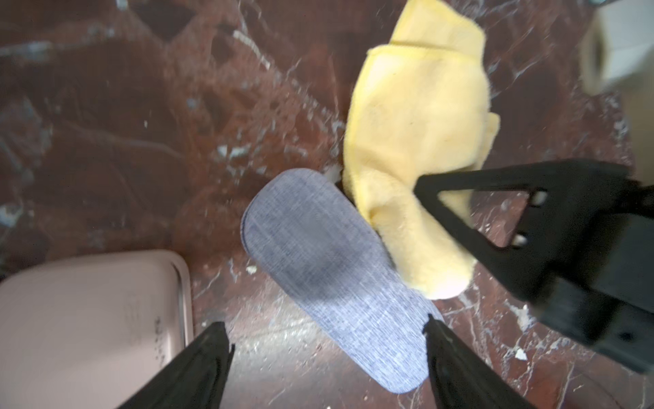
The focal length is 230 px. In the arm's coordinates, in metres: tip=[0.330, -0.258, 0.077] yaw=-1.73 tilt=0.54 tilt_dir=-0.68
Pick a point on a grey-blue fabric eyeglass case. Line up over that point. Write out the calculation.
Grey-blue fabric eyeglass case: at (325, 265)
Where the gripper would land: (305, 295)
Gap right in the image ≈ 0.010 m
Gap up in the image ≈ 0.017 m
Image right, in the arm's axes = (cos(yaw), sin(yaw)) = (cos(-1.73), sin(-1.73)) = (-0.159, -0.987)
Image up, in the arm's axes = (-sin(yaw), cos(yaw)) = (0.987, -0.159)
Move = gap right · image right + gap up · image up = 0.010 · (-0.159, -0.987) + 0.017 · (0.987, -0.159) = (0.015, -0.013) m
Target = tip + move = (0.330, -0.258) + (0.015, -0.013) = (0.345, -0.271) m
Distance to move = √(0.015² + (-0.013)²) = 0.01985 m
Already lined up (within 0.02 m)? 0.01985 < 0.02, so yes
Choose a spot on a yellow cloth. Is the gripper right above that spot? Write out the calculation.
Yellow cloth: at (417, 123)
Where the gripper would land: (305, 295)
Gap right in the image ≈ 0.071 m
Gap up in the image ≈ 0.099 m
Image right, in the arm's axes = (cos(yaw), sin(yaw)) = (cos(-1.73), sin(-1.73)) = (-0.159, -0.987)
Image up, in the arm's axes = (-sin(yaw), cos(yaw)) = (0.987, -0.159)
Move = gap right · image right + gap up · image up = 0.071 · (-0.159, -0.987) + 0.099 · (0.987, -0.159) = (0.086, -0.086) m
Target = tip + move = (0.330, -0.258) + (0.086, -0.086) = (0.416, -0.344) m
Distance to move = √(0.086² + (-0.086)²) = 0.122 m
Lined up (within 0.02 m)? 0.122 ≥ 0.02, so no
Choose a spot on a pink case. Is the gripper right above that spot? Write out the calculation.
Pink case: at (89, 319)
Where the gripper would land: (305, 295)
Gap right in the image ≈ -0.101 m
Gap up in the image ≈ 0.001 m
Image right, in the arm's axes = (cos(yaw), sin(yaw)) = (cos(-1.73), sin(-1.73)) = (-0.159, -0.987)
Image up, in the arm's axes = (-sin(yaw), cos(yaw)) = (0.987, -0.159)
Move = gap right · image right + gap up · image up = -0.101 · (-0.159, -0.987) + 0.001 · (0.987, -0.159) = (0.017, 0.100) m
Target = tip + move = (0.330, -0.258) + (0.017, 0.100) = (0.347, -0.158) m
Distance to move = √(0.017² + 0.100²) = 0.101 m
Lined up (within 0.02 m)? 0.101 ≥ 0.02, so no
